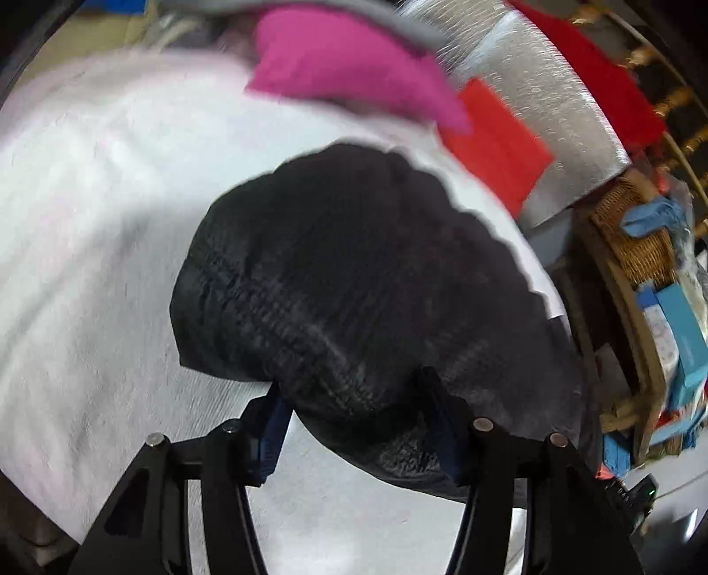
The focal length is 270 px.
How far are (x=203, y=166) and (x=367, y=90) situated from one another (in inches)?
10.67

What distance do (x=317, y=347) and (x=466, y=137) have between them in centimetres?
78.4

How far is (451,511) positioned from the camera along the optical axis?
0.501 ft

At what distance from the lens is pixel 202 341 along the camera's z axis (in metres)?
0.106

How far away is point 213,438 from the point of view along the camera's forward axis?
2.61 inches

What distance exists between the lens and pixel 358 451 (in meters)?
0.105

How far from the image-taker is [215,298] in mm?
102

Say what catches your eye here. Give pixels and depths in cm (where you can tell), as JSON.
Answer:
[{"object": "red cushion", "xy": [496, 142], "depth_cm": 63.7}, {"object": "wicker basket", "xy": [642, 243]}, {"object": "white bed cover", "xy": [89, 221]}, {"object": "pink cushion", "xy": [350, 75], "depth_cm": 26.3}, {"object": "black knitted garment", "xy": [354, 274], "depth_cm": 12.5}]

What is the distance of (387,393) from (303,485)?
0.069 metres

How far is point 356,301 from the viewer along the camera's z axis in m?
0.119

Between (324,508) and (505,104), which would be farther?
(505,104)

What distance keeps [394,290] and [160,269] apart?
0.409 ft

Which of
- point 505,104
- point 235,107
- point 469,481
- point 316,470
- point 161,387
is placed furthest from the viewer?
point 505,104

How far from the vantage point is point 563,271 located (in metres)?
0.954

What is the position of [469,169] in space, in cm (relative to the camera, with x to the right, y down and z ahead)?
(31.6, -36.8, 63.1)

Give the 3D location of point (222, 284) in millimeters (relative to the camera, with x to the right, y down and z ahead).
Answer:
(-54, -8, 103)

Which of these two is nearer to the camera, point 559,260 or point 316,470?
point 316,470

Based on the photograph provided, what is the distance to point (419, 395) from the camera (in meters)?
0.109
